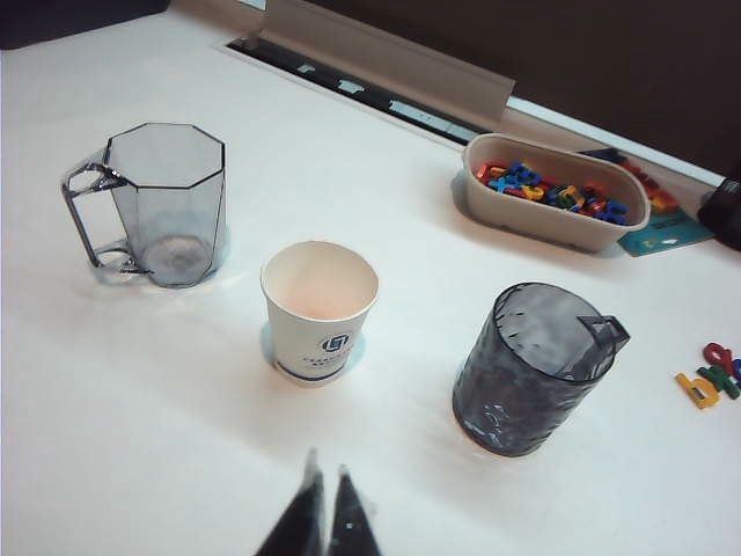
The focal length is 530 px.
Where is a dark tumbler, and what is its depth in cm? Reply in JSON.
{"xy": [528, 368], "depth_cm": 29.8}
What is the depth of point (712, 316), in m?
0.498
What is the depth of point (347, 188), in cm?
53.8
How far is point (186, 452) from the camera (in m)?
0.326
